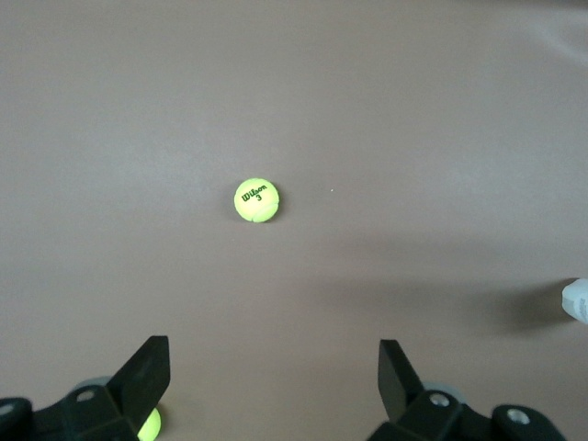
Operator: width of the yellow tennis ball at (x=255, y=197)? Tell me briefly.
Robot: Somewhere near 6.7 cm.
